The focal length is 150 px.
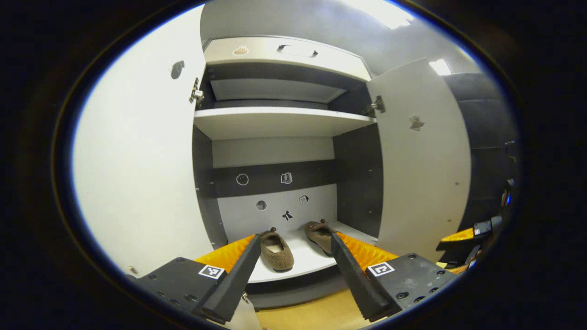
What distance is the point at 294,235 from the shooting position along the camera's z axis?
1.738 ft

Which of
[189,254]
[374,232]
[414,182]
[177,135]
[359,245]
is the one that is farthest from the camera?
[374,232]

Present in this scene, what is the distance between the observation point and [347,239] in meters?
0.12

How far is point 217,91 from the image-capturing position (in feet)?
1.32

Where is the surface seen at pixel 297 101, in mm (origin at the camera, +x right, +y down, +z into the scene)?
(18, -309, 577)

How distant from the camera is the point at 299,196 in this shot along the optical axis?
1.869ft

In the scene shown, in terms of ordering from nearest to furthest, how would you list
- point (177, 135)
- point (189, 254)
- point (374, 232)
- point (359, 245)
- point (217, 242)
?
point (359, 245) → point (189, 254) → point (177, 135) → point (217, 242) → point (374, 232)

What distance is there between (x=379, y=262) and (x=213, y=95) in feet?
1.96

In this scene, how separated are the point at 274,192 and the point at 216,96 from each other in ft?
1.52

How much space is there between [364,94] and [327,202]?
19.85 inches

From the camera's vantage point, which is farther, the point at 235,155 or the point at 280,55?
the point at 235,155

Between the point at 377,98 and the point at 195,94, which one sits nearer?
the point at 195,94

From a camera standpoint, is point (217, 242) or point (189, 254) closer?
point (189, 254)

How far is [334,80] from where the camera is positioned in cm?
39.7

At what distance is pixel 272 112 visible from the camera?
0.963ft

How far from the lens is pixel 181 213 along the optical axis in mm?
153

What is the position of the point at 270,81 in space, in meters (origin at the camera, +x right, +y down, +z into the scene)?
(-0.071, -0.300, 0.393)

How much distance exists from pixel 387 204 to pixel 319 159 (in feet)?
1.10

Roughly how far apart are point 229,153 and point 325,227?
1.469ft

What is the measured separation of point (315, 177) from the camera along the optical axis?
59.4cm

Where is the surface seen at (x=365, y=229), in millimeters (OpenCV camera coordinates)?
(265, 269, 452)

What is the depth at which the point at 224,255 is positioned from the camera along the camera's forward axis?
0.303 ft

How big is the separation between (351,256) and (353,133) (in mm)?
488
